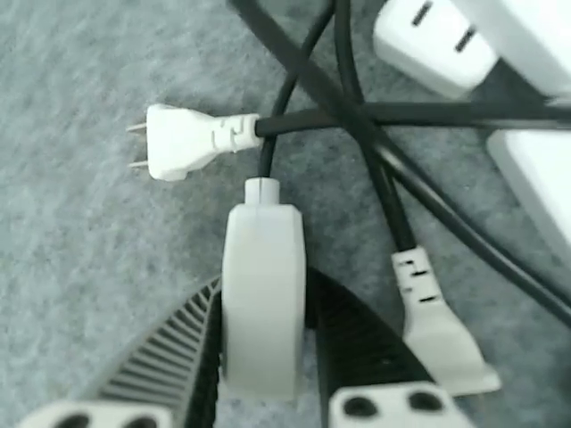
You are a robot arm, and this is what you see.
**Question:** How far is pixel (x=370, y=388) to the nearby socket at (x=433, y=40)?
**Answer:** 8.1 centimetres

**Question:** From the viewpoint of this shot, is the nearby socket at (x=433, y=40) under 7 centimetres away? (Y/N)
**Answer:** N

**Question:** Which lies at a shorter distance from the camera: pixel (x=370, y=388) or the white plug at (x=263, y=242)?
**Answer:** pixel (x=370, y=388)

